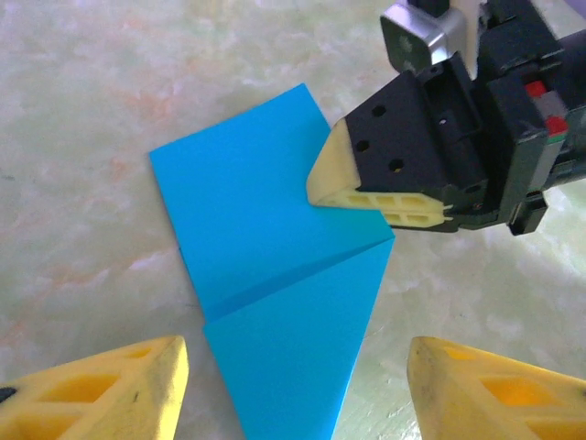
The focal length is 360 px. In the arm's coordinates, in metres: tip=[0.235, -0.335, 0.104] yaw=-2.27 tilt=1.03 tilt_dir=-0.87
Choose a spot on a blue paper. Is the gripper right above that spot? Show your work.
Blue paper: pixel (286, 350)
Where the gripper would land: (254, 363)
Gap right in the picture ≈ 0.013 m
Gap up in the picture ≈ 0.005 m
Picture right, in the arm's axes = (cos(yaw), sin(yaw)) = (cos(-2.27), sin(-2.27)) = (-0.644, -0.765)
Picture up, in the arm's axes = (-sin(yaw), cos(yaw)) = (0.765, -0.644)
Move = gap right * picture right + gap up * picture up = 0.013 * (-0.644, -0.765) + 0.005 * (0.765, -0.644) = (-0.005, -0.013) m
New position = tip + move = (0.235, -0.335) + (-0.005, -0.013) = (0.230, -0.348) m
Distance to move = sqrt((-0.005)^2 + (-0.013)^2) = 0.014 m
Lined up (within 0.02 m)? 0.014 < 0.02, so yes
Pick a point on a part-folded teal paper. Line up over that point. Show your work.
Part-folded teal paper: pixel (261, 249)
Where the gripper would land: (254, 363)
Gap right in the picture ≈ -0.001 m
Gap up in the picture ≈ 0.051 m
Picture right, in the arm's axes = (cos(yaw), sin(yaw)) = (cos(-2.27), sin(-2.27)) = (-0.644, -0.765)
Picture up, in the arm's axes = (-sin(yaw), cos(yaw)) = (0.765, -0.644)
Move = gap right * picture right + gap up * picture up = -0.001 * (-0.644, -0.765) + 0.051 * (0.765, -0.644) = (0.040, -0.032) m
New position = tip + move = (0.235, -0.335) + (0.040, -0.032) = (0.275, -0.367) m
Distance to move = sqrt(0.040^2 + (-0.032)^2) = 0.051 m
Already lined up (within 0.02 m)? 0.051 >= 0.02, so no
